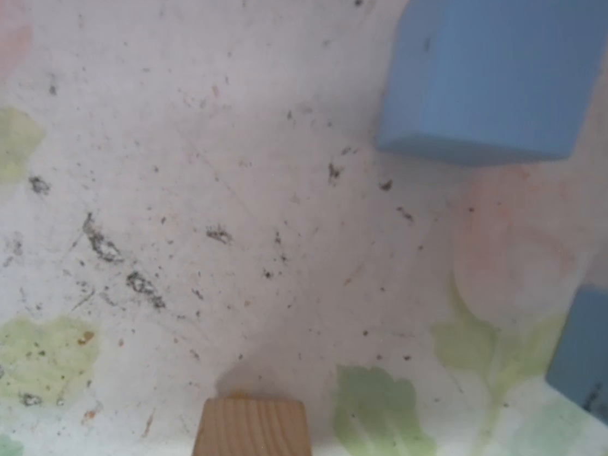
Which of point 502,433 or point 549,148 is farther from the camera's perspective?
point 502,433

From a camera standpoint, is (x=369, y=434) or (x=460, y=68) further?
(x=369, y=434)

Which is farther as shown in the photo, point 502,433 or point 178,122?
point 502,433

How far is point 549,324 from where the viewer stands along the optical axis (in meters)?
0.115

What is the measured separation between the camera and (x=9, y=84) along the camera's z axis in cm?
9.1

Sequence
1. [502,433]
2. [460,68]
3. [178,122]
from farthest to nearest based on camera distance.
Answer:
[502,433] > [178,122] > [460,68]

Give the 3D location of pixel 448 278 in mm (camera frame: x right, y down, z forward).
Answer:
(40, 14, 110)

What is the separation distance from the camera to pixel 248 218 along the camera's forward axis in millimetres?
102

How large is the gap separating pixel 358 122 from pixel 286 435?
0.078 meters

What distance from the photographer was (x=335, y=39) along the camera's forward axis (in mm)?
100

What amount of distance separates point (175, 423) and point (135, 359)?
2.3 centimetres

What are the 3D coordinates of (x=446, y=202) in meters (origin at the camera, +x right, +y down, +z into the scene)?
(0.038, -0.006, 0.108)

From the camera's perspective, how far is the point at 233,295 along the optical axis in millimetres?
103

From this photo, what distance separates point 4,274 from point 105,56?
0.064 metres

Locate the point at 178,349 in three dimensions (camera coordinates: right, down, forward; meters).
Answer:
(-0.038, 0.034, 0.103)

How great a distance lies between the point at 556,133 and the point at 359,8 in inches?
2.04

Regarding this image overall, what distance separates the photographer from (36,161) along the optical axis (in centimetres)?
9.3

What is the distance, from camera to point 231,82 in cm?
9.8

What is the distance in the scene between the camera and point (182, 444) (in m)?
0.106

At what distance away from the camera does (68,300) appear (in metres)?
0.098

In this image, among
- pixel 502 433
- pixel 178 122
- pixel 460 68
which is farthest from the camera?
pixel 502 433
